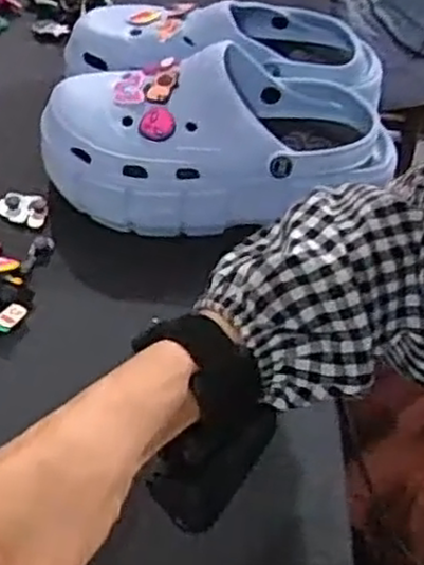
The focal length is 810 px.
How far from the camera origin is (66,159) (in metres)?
0.577

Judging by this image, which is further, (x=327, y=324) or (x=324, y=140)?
(x=324, y=140)

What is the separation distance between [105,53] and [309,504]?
0.372 meters

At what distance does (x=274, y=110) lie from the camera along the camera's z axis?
0.619m

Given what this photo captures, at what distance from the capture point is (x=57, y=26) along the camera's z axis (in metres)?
0.761

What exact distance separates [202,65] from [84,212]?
0.138 metres

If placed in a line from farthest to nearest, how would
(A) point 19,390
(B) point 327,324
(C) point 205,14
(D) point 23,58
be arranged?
(D) point 23,58 > (C) point 205,14 > (A) point 19,390 > (B) point 327,324

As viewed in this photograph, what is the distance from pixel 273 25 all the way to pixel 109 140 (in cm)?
22.1

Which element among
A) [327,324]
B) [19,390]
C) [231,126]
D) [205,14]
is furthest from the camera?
[205,14]

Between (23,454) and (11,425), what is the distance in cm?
17.9

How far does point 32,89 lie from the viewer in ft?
2.326

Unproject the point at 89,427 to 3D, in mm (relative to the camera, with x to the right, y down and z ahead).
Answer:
(-51, 60, 339)

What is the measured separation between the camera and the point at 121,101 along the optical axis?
571 millimetres

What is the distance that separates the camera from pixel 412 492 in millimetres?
855

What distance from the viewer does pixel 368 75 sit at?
0.661 m

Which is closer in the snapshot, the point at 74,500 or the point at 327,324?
the point at 74,500

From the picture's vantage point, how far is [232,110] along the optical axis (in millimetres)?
567

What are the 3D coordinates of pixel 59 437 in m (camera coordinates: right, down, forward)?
(-0.062, 0.063, 0.334)

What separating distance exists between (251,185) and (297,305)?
19.8 centimetres

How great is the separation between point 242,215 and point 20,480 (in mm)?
311

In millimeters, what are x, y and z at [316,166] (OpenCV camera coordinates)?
(72, -80, 564)

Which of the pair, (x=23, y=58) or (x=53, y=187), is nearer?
(x=53, y=187)

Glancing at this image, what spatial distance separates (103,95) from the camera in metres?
0.577
